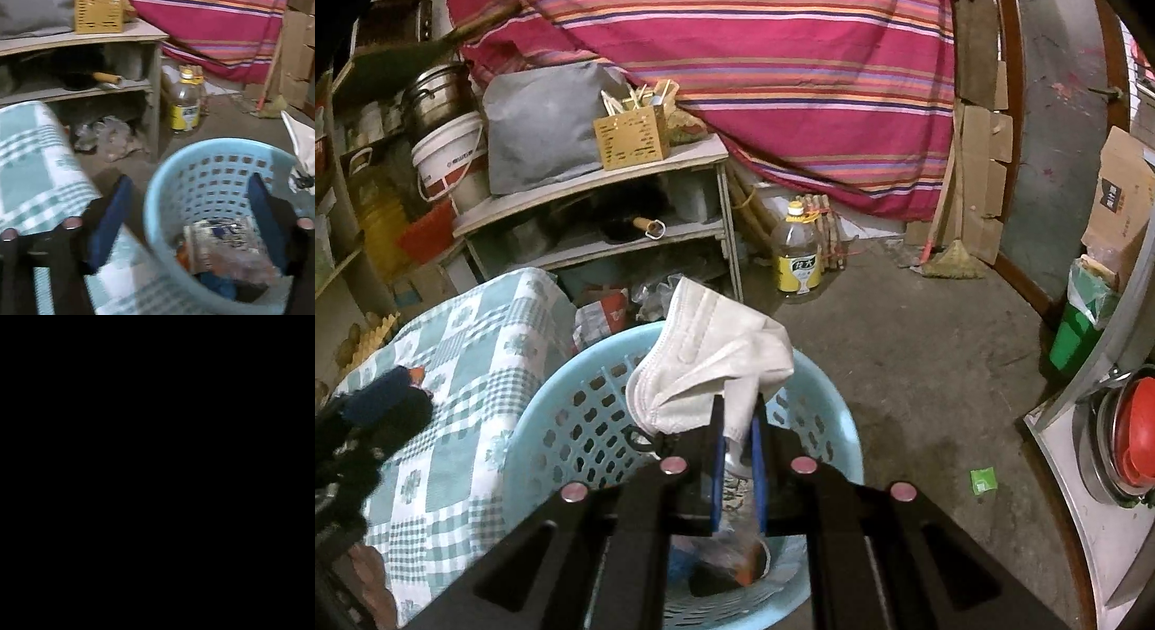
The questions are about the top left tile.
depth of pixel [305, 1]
103.6 cm
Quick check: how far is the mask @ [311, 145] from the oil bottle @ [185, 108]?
89.0 cm
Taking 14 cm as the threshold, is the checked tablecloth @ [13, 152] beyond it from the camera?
yep
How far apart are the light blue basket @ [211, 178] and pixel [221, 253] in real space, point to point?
12.0 cm
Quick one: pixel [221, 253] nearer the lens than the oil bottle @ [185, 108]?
yep
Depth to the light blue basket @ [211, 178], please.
35.6 cm
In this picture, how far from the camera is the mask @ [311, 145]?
19.4 cm
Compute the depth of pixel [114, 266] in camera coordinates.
19.9 cm
